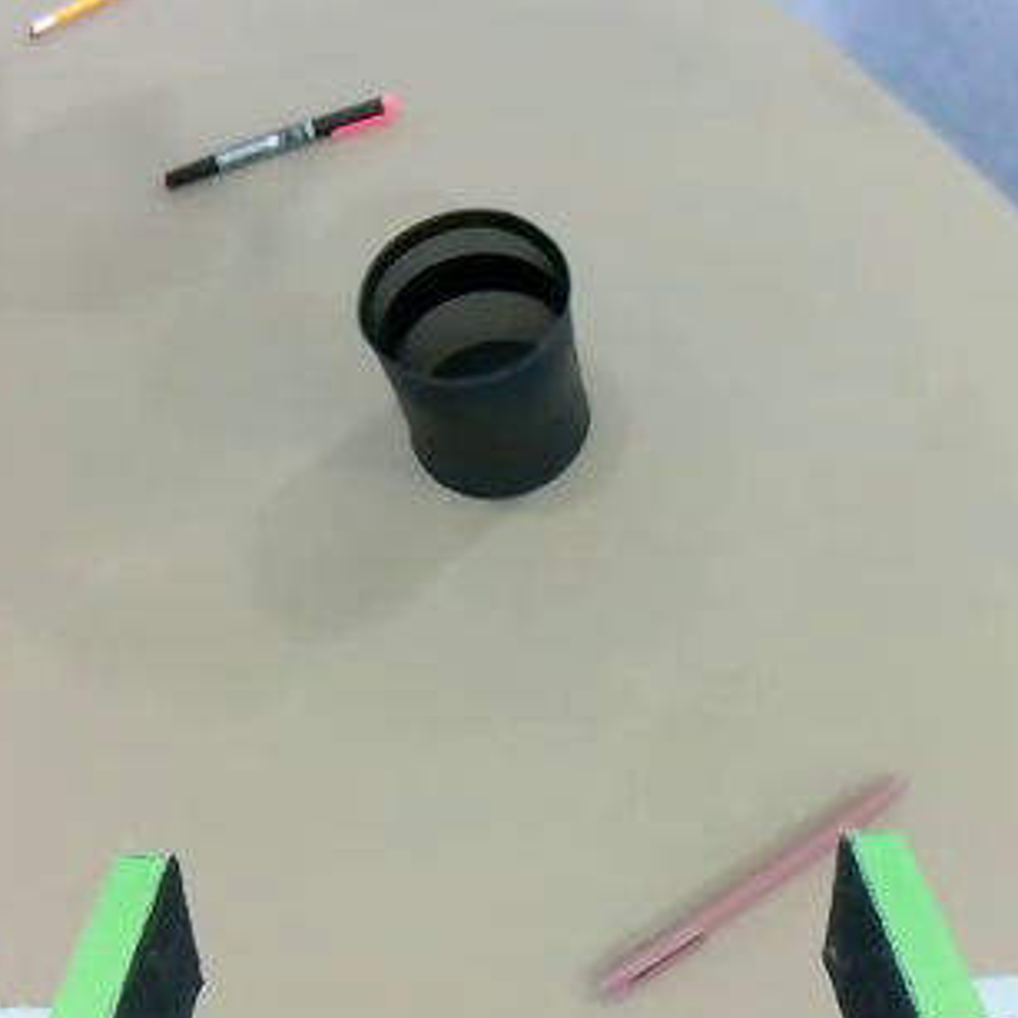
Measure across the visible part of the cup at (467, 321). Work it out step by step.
Actual size: about 12.0 cm
Endpoints: (452, 212), (493, 495)
Size in pixels = sqrt((493 - 452)^2 + (495 - 212)^2) = 286 px
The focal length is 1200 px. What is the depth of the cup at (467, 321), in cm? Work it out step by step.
Depth = focal length * actual size / size in pixels = 1200 * 12.0 / 286 = 50.3 cm
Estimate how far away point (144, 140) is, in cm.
65.4
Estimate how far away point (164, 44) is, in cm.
68.9
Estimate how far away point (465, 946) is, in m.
0.448
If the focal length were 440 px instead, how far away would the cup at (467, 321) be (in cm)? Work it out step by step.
Depth = focal length * actual size / size in pixels = 440 * 12.0 / 286 = 18.5 cm
